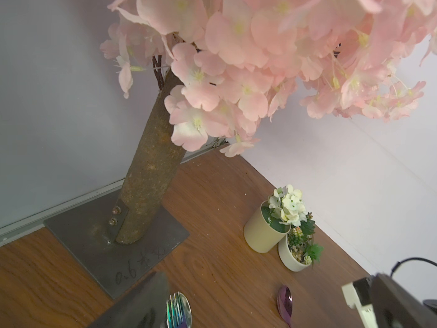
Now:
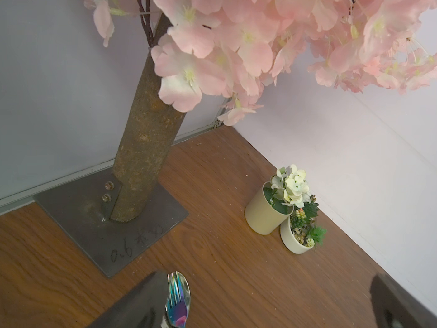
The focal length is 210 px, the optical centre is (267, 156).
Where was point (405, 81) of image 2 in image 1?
[388, 110]
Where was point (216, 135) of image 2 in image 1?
[215, 155]
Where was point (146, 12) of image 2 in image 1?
[159, 67]
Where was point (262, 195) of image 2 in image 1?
[260, 214]
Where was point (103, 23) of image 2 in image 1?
[125, 80]
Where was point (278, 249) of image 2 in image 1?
[276, 267]
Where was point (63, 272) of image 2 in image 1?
[70, 294]
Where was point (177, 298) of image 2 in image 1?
[179, 319]
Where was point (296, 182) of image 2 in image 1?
[293, 202]
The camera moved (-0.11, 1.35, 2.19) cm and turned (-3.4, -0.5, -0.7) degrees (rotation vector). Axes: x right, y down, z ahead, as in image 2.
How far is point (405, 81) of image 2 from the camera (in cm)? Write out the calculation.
Same point in image 1: (388, 110)
Lens distortion: small
Without the rotation = (388, 110) rotated by (3.4, 0.5, 0.7) degrees = (393, 98)
Disparity in y = 98 - 81 = 17 px
Pixels from centre = 98 - 156 = -58 px
Depth = (focal length × move down - pixels from centre × move ahead) / disparity = (210 × 1.35 - (-58) × 2.19) / 17 = (283.5 - (-127.02)) / 17 = 410.52 / 17 = 24.1 cm
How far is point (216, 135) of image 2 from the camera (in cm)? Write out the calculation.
Same point in image 1: (215, 155)
Lens distortion: small
Without the rotation = (215, 155) rotated by (3.4, 0.5, 0.7) degrees = (217, 142)
Disparity in y = 142 - 135 = 7 px, too small to triangulate
Depth by eye ≈ 61.1 cm
